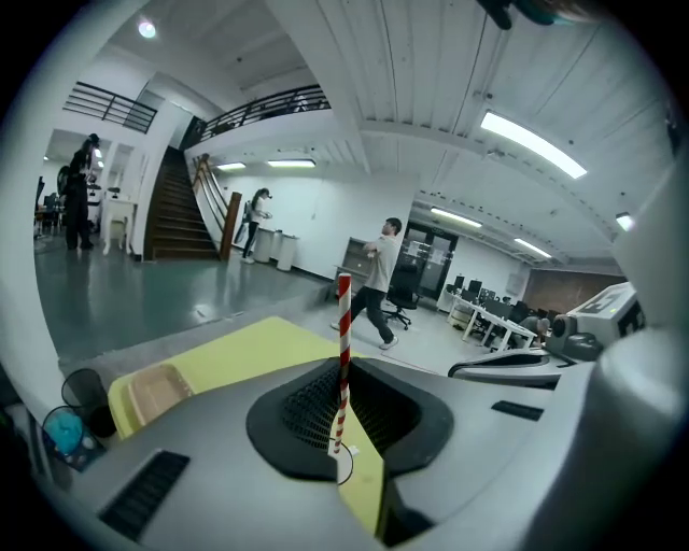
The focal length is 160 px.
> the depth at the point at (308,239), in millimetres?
3524 mm
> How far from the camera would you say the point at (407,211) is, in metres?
2.919 m
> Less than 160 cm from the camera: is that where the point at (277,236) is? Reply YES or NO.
NO
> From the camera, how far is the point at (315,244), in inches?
137.2 in
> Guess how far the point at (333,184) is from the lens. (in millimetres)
3268 mm
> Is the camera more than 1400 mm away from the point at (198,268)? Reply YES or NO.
YES
